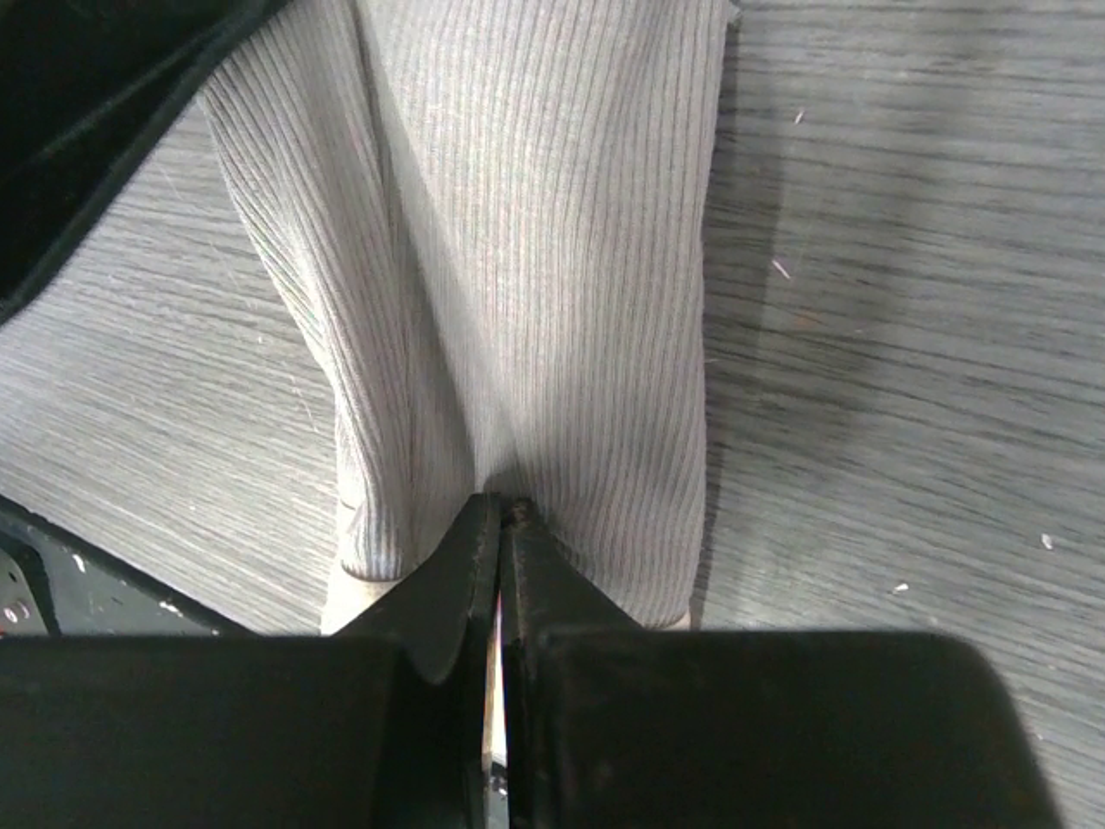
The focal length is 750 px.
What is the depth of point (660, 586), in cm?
14.1
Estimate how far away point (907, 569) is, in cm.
12.5
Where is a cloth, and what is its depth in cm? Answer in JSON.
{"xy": [468, 139], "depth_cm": 11.5}
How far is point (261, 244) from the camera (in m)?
0.134
